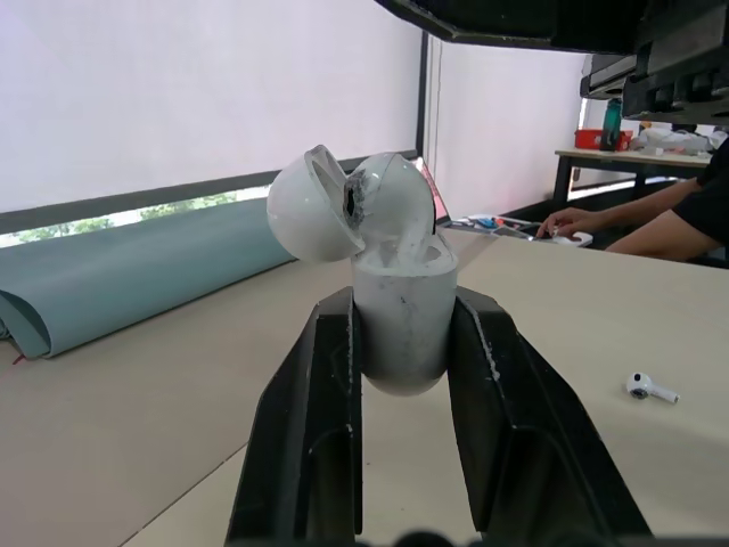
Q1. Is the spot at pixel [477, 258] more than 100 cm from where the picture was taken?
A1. No.

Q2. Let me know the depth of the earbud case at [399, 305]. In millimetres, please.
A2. ~79 mm.

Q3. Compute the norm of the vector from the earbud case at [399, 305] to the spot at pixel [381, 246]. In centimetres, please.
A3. ~1.2 cm.

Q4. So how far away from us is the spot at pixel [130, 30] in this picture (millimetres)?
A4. ~682 mm.

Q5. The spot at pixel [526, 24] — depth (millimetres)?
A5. ~96 mm.

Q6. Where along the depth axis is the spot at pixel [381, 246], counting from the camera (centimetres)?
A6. ~8.3 cm.

